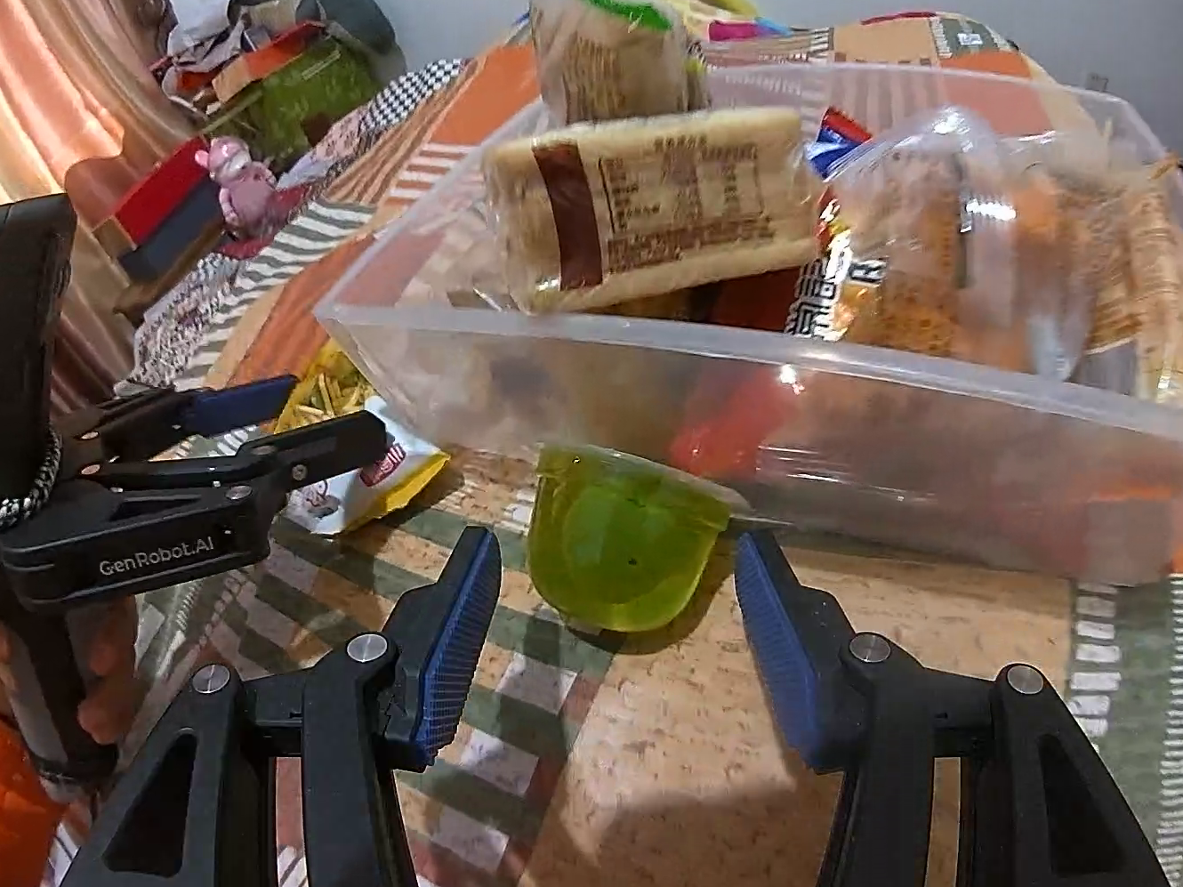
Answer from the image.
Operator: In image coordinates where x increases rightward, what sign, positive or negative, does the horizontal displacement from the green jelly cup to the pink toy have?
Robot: Negative
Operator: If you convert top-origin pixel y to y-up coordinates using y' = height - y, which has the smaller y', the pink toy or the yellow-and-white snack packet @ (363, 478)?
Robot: The yellow-and-white snack packet
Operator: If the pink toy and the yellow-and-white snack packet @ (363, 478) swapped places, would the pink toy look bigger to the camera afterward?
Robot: Yes
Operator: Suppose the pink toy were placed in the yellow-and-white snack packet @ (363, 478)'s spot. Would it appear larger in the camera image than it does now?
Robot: Yes
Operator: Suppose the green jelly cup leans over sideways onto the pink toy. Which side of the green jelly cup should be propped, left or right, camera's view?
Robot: Left
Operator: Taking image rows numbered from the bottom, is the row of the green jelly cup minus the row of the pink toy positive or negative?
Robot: Negative
